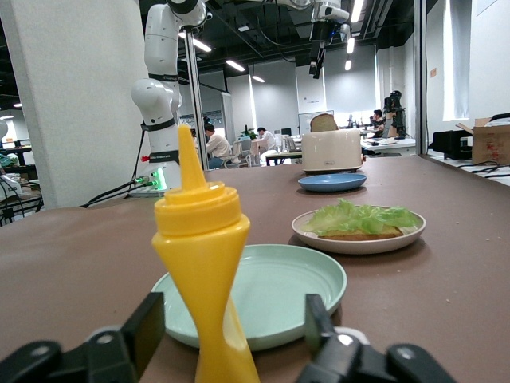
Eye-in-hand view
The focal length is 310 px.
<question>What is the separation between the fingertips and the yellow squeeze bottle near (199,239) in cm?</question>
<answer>~6 centimeters</answer>
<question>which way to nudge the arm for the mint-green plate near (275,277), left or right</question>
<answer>right</answer>
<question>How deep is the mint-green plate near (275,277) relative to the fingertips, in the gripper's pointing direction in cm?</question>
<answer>~19 centimeters</answer>
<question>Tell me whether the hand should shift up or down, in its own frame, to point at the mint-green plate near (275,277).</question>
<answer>down</answer>
